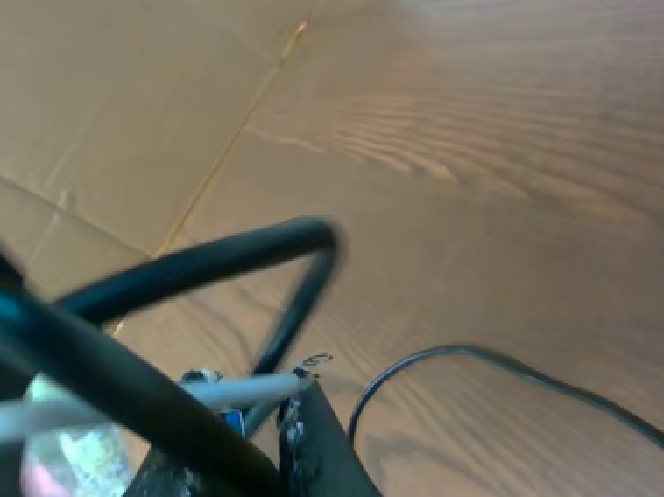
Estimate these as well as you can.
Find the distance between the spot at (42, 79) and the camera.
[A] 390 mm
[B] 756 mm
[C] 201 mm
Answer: B
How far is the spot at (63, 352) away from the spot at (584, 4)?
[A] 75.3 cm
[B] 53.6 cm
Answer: B
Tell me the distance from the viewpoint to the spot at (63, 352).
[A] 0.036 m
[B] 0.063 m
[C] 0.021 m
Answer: B
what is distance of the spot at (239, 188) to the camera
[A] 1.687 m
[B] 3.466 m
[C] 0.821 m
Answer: C
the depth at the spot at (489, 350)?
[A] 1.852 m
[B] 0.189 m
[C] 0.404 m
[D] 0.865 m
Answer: C
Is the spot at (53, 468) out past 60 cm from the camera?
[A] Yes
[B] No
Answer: A
